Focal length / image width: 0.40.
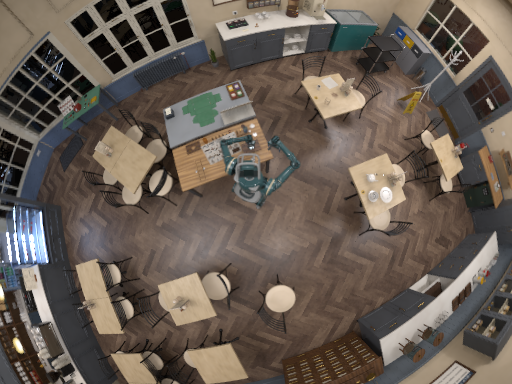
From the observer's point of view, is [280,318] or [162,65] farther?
[162,65]

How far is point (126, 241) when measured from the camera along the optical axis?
3.028m

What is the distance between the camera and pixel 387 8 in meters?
2.850

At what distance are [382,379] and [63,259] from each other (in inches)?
238.12

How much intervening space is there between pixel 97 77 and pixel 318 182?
15.188ft

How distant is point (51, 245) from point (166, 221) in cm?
289.6

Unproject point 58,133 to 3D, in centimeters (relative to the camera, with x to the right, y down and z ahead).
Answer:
(-491.9, -145.7, 322.4)

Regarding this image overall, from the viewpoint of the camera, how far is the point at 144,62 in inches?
118.29

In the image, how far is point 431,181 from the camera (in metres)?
2.843

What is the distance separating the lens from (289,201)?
10.104ft

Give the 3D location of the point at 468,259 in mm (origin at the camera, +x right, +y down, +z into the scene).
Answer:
(3739, 1188, 2032)

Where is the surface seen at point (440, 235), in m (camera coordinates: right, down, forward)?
(3.709, 0.874, 2.847)

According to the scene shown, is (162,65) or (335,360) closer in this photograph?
(335,360)

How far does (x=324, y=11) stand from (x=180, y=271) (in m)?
5.354

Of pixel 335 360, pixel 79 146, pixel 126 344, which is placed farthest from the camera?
pixel 79 146

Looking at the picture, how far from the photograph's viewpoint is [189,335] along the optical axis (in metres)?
2.706

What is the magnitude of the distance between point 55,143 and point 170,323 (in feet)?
17.164

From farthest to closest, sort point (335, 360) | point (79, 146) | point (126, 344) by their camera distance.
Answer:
point (79, 146)
point (126, 344)
point (335, 360)

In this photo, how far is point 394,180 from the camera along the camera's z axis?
7.514ft

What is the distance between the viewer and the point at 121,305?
2.167 meters

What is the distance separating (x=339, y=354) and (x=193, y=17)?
19.383ft

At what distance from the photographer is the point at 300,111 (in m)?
3.365

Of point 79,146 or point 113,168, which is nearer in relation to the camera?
point 113,168
